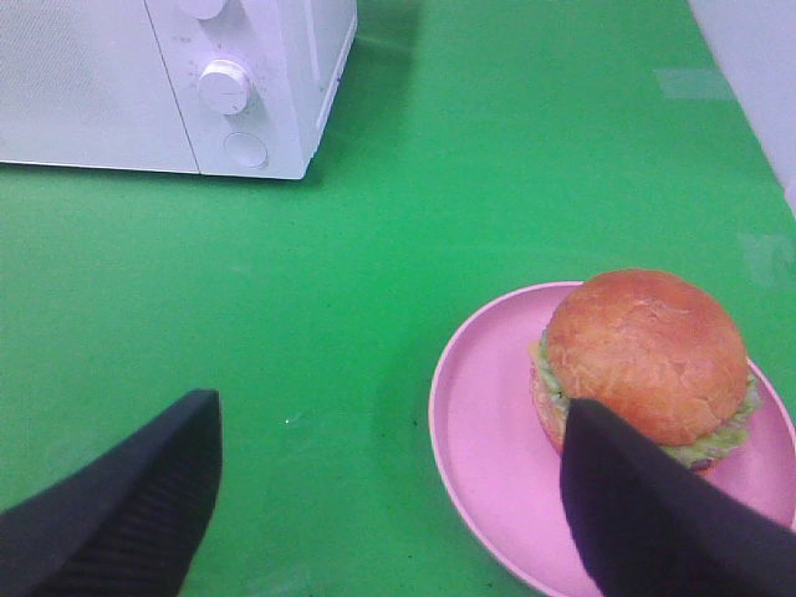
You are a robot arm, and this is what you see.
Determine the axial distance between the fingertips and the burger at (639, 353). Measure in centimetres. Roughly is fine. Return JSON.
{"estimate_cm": 15}
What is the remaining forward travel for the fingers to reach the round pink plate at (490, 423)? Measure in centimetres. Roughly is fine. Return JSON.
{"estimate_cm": 22}
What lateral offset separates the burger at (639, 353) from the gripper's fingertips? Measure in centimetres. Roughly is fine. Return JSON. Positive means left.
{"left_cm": -11}
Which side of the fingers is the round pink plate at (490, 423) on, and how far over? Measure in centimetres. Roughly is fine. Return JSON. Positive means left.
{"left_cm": -6}
